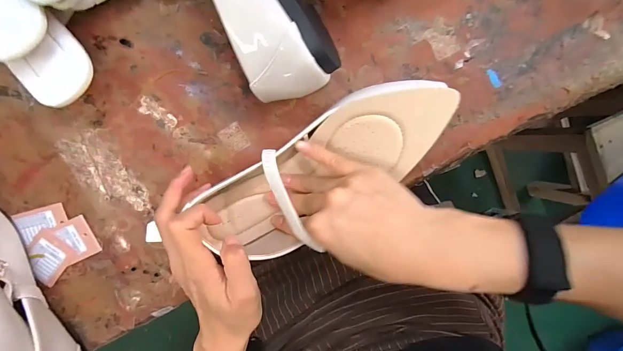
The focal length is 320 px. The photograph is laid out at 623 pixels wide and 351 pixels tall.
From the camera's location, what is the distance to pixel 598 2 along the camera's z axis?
0.33 m

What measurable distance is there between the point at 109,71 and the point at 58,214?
14.3cm

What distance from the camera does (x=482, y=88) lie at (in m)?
0.33

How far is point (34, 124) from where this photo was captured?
29.7cm

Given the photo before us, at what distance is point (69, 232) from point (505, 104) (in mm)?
452

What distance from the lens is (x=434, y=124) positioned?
25.6cm

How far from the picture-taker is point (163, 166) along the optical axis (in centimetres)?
31.0

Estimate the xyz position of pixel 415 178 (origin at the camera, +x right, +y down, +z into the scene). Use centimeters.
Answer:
(10.9, 0.4, 33.6)

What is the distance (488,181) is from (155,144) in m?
1.05

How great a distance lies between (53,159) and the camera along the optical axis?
0.30 m

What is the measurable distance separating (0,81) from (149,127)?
13.5 centimetres

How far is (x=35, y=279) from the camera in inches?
11.87

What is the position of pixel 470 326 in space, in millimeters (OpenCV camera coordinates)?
(176, 166, 353)

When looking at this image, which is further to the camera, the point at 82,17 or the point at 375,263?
the point at 82,17

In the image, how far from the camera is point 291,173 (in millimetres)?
300

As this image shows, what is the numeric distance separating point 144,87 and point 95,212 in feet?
0.42

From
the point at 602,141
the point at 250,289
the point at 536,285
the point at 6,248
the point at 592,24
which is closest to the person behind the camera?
the point at 536,285

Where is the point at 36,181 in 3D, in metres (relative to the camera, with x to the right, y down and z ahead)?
(-0.259, 0.006, 0.300)

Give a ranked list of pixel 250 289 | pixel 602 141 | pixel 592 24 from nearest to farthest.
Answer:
pixel 250 289, pixel 592 24, pixel 602 141

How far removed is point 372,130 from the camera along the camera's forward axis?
26.8cm

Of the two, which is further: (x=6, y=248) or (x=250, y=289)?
(x=6, y=248)

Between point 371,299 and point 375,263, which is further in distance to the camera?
point 371,299

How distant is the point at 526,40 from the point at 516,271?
0.25m
